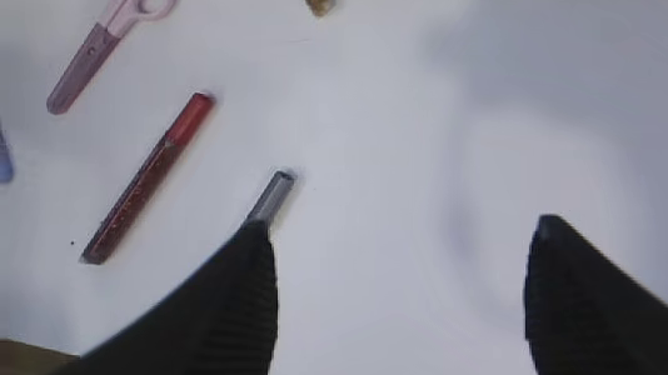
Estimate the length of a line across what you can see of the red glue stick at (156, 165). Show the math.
True size ≈ 12.9 cm
Edges: (90, 263), (206, 94)
Size in pixels = √((206 − 90)² + (263 − 94)²) = 205 px
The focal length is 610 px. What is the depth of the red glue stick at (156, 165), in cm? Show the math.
Distance from the camera = focal length × true size ÷ size in pixels = 610 × 12.9 ÷ 205 = 38.4 cm
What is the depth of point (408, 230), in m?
0.34
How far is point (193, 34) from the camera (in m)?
0.39
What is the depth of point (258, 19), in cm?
37.5
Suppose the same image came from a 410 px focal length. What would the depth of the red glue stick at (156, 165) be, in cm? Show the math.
Distance from the camera = focal length × true size ÷ size in pixels = 410 × 12.9 ÷ 205 = 25.8 cm
